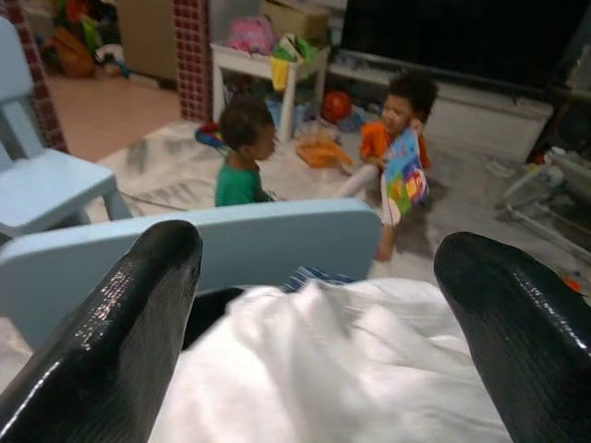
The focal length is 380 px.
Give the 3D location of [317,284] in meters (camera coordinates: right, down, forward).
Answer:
(0.012, 0.036, 0.214)

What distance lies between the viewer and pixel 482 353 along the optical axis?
0.08m

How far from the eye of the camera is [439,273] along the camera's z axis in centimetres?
10.4

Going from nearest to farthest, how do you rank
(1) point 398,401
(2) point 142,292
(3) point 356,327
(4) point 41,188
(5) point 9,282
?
(2) point 142,292, (1) point 398,401, (3) point 356,327, (5) point 9,282, (4) point 41,188

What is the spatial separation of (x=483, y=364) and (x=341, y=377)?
0.09m

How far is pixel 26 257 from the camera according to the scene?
278 millimetres

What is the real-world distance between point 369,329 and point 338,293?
31 millimetres

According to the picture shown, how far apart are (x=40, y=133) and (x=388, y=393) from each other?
4.000 feet

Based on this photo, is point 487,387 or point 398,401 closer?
point 487,387

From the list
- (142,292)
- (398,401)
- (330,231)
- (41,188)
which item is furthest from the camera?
(41,188)

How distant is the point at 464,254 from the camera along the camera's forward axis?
0.09 m

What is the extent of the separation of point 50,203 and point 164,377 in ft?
3.15

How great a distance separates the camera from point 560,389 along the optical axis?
0.06 m

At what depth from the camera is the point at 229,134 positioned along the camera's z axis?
1.03 meters

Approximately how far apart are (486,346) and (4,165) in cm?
117.7

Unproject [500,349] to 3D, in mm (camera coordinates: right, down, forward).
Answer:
(42, 26, 75)

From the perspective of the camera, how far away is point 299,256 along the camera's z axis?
0.37 meters

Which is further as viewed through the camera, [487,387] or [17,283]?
[17,283]

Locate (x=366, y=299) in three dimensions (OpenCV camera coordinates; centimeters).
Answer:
(4.2, 4.6, 22.3)

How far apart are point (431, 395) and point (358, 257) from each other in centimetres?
24.7

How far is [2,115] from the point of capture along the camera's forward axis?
0.93 meters

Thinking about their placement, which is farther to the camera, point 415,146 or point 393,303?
point 415,146

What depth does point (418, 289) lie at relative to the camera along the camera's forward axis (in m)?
0.25
